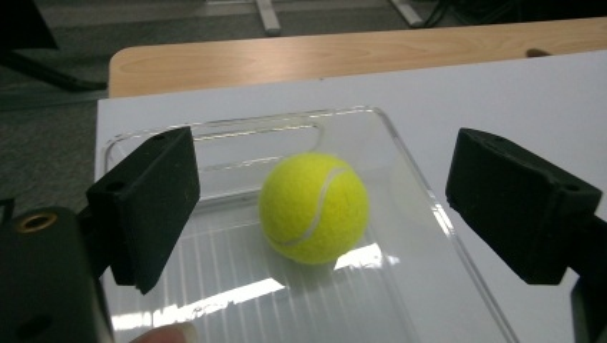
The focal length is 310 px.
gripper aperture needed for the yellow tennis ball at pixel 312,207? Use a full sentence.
The yellow tennis ball at pixel 312,207 measures 2.5 inches across.
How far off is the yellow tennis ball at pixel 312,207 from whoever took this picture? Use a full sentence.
The photo places the yellow tennis ball at pixel 312,207 at a depth of 6.6 inches.
